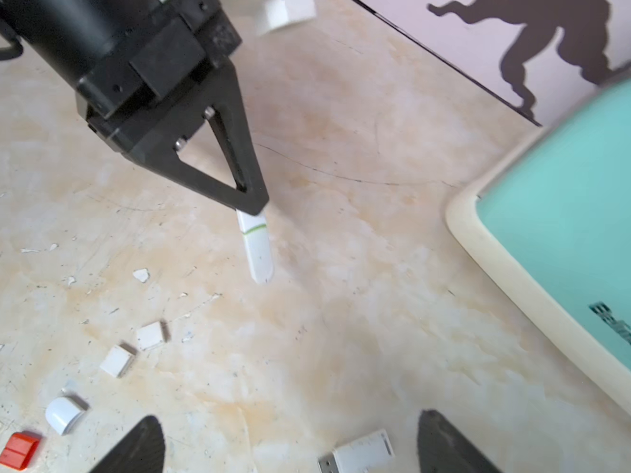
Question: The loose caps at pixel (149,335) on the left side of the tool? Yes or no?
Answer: yes

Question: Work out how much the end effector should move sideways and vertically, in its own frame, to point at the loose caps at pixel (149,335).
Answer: left by 0.109 m; down by 0.077 m

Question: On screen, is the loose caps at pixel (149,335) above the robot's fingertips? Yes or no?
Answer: yes

